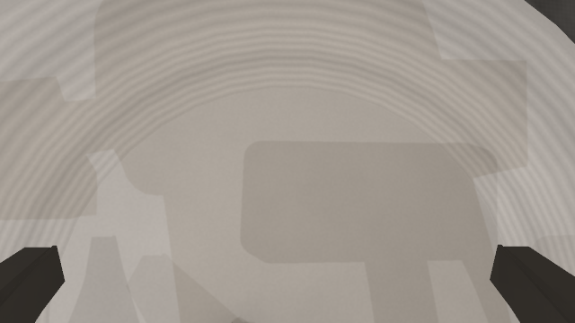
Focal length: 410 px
depth from camera for the point at (215, 53)
Tell me briefly. It's about 107 millimeters away.
depth from camera for the plate at (284, 155)
Tell me briefly. It's about 109 millimeters away.
depth from camera for the point at (285, 60)
Tell me briefly. It's about 111 millimeters away.
